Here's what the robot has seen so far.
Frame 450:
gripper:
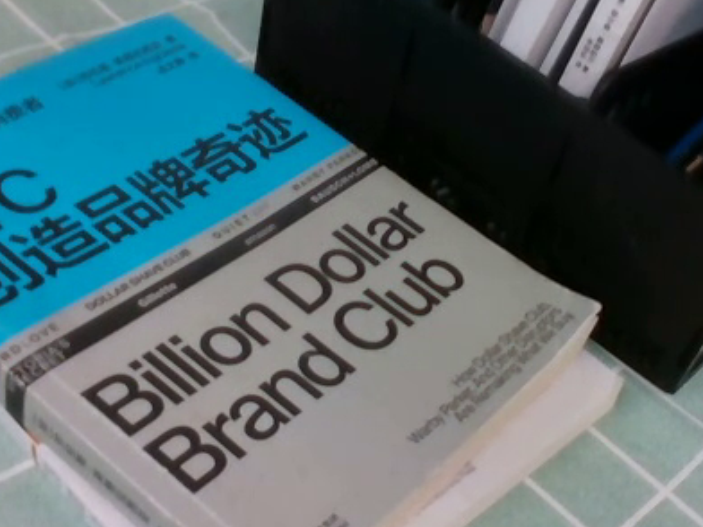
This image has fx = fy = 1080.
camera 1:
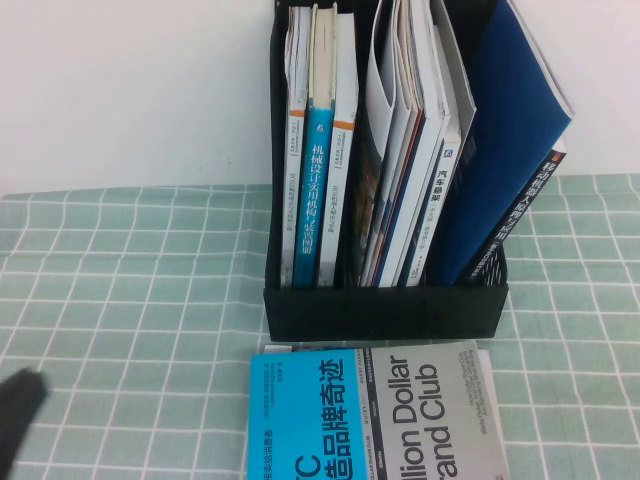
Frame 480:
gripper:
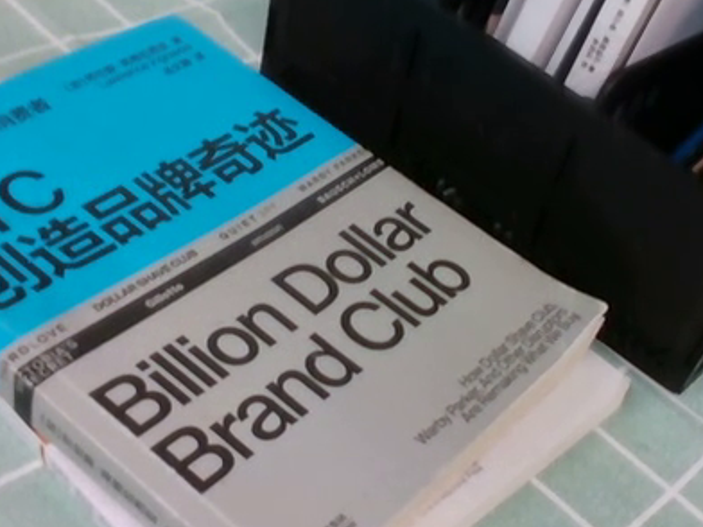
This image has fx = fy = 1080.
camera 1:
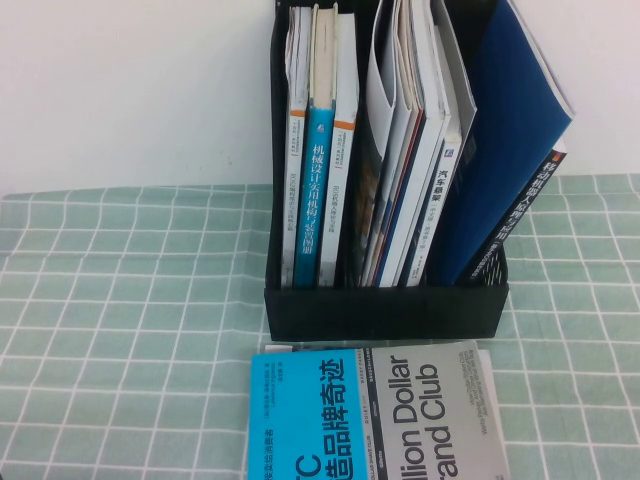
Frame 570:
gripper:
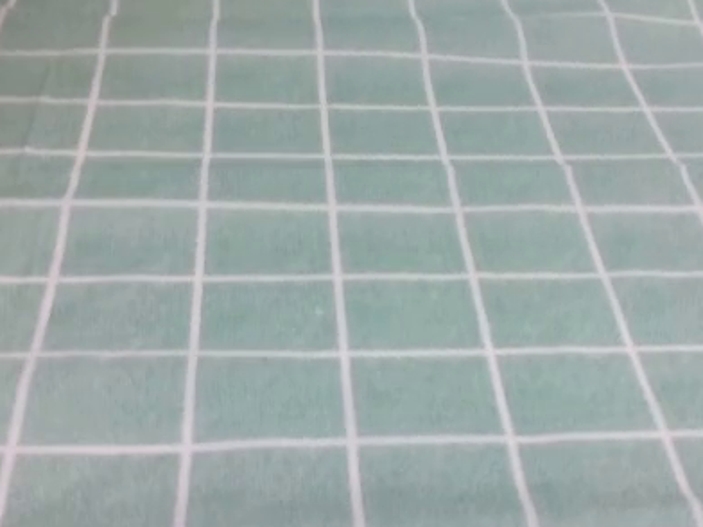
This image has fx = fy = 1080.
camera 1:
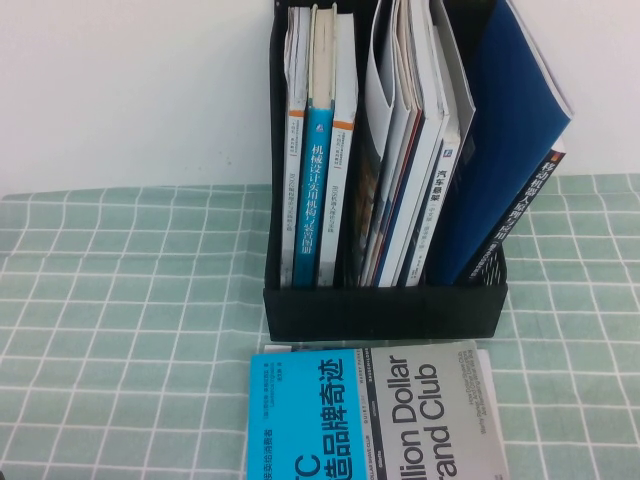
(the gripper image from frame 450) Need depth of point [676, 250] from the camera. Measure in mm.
The range from the camera to point [676, 250] is 357 mm.
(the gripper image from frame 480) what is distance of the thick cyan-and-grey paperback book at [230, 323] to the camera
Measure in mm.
The distance from the camera to the thick cyan-and-grey paperback book at [230, 323] comes out to 341 mm.
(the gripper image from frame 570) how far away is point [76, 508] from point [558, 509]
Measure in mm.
In the real scene, point [558, 509] and point [76, 508] are separated by 123 mm, point to point.
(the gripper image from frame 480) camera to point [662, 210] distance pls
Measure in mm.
In camera coordinates, point [662, 210] has a depth of 355 mm.
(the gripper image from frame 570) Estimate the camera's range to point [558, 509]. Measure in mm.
The camera sees point [558, 509] at a depth of 278 mm.
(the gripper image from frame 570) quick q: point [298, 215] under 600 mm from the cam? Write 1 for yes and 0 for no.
1
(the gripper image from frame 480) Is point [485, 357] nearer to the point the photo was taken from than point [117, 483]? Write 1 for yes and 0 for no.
0
